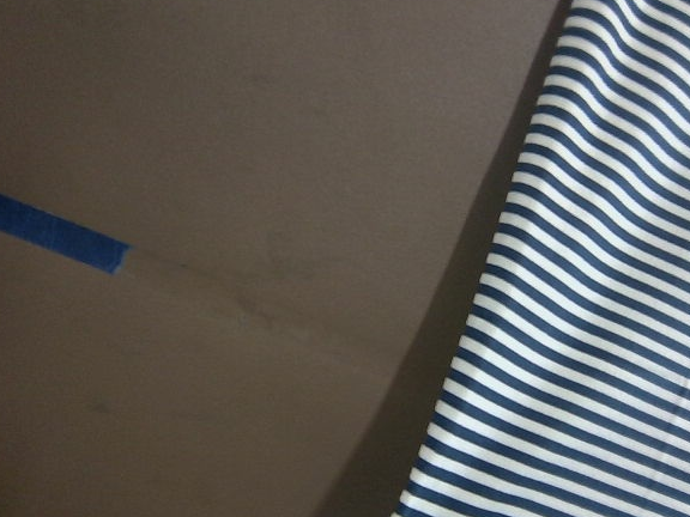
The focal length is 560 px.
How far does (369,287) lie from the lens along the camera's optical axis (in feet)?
0.599

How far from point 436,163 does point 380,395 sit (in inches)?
3.11

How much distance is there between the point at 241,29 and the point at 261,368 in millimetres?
106

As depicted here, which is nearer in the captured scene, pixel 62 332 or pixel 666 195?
pixel 62 332

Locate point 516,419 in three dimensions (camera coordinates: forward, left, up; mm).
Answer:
(182, -57, -53)

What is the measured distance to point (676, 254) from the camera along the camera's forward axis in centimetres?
19.9

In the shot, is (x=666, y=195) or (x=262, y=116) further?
(x=666, y=195)

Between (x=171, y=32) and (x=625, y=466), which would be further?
(x=625, y=466)

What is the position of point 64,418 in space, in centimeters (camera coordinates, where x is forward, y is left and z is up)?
(17.2, 8.7, -5.0)

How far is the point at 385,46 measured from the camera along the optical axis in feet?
0.586

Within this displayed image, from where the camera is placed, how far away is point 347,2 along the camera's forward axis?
177 millimetres

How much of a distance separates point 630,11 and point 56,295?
0.679ft

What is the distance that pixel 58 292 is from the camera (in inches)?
6.72

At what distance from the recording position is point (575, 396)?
0.187 m

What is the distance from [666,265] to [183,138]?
0.562 ft

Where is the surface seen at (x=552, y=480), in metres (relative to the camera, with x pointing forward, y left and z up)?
(0.185, -0.070, -0.075)

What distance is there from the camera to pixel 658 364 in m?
0.195

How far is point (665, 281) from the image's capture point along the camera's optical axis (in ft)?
0.649

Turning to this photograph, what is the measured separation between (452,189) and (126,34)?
4.36 inches

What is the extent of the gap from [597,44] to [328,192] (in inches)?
3.95

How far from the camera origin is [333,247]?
181 millimetres
